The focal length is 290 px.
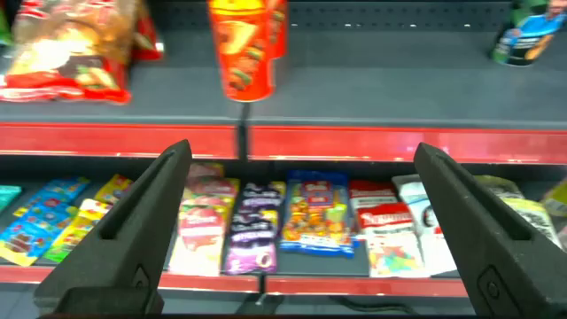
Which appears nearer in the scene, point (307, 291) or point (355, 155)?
point (355, 155)

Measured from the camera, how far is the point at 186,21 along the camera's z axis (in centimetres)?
55.4

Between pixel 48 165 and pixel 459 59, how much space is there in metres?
1.049

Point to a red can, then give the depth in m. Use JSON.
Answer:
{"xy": [244, 49], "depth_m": 0.331}

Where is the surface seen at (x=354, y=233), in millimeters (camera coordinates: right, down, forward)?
(171, 166, 699)

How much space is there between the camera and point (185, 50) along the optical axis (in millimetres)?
493

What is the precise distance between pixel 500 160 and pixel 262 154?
0.282 m

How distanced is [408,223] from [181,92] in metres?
0.564

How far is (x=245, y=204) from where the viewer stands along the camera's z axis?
0.759 m

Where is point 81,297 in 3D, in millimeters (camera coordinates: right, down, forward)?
(-44, 29, 63)

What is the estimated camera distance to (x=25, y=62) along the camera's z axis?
1.222ft

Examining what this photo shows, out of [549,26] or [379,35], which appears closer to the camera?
[549,26]

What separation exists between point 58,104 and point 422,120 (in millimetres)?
463

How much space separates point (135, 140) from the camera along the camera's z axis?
1.184 feet

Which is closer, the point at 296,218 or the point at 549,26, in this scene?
the point at 549,26

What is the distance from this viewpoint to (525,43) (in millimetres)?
424

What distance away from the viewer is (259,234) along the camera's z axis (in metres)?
0.698

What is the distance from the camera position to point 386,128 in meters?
0.335
